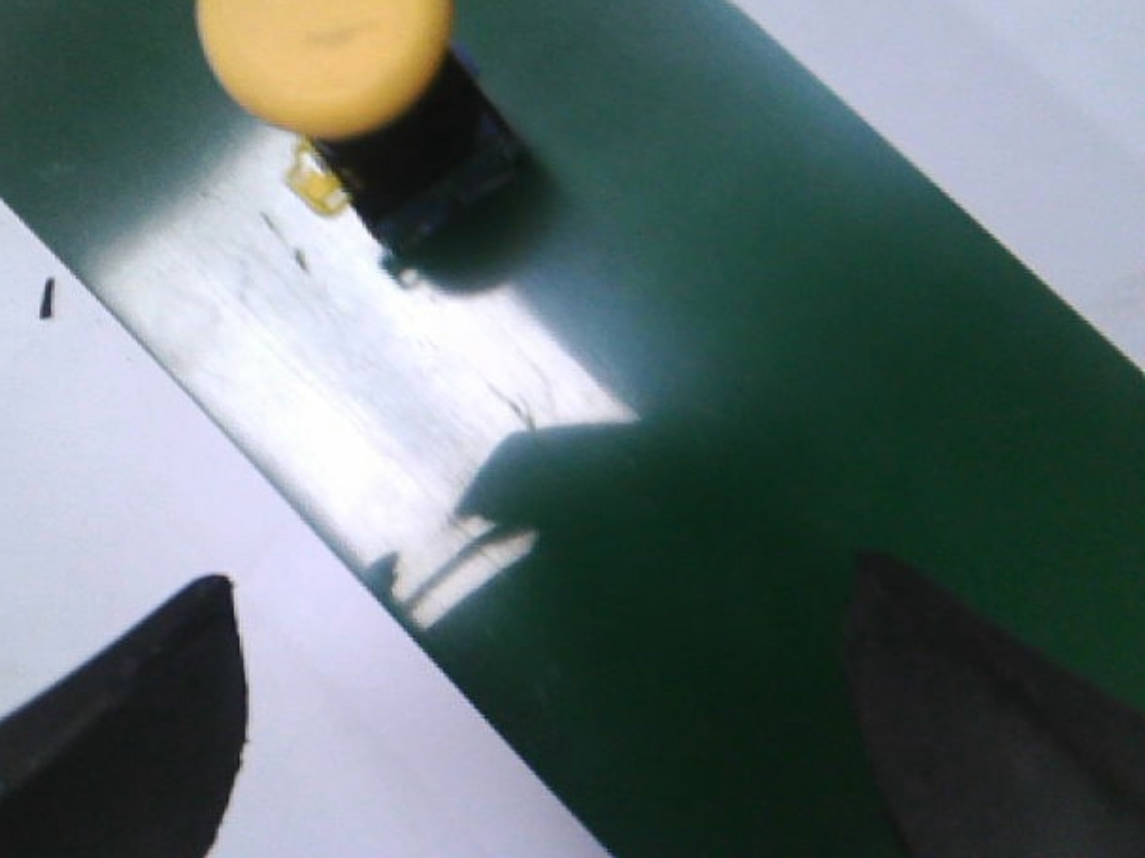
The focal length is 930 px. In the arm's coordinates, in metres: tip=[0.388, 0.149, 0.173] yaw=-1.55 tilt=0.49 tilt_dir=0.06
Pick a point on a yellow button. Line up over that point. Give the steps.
Yellow button: pixel (325, 42)
Spot straight below the gripper: (565, 583)
Error right in the image: about -0.025 m
Error up in the image: about 0.069 m
Image right, in the arm's axes = (cos(yaw), sin(yaw)) = (cos(-1.55), sin(-1.55)) = (0.021, -1.000)
Image up, in the arm's axes = (-sin(yaw), cos(yaw)) = (1.000, 0.021)
Move = error right * image right + error up * image up = -0.025 * (0.021, -1.000) + 0.069 * (1.000, 0.021) = (0.068, 0.026) m
Target = tip + move = (0.388, 0.149) + (0.068, 0.026) = (0.456, 0.175) m
Length of the move = sqrt(0.068^2 + 0.026^2) = 0.073 m
Already lined up (within 0.02 m)? 0.073 >= 0.02, so no
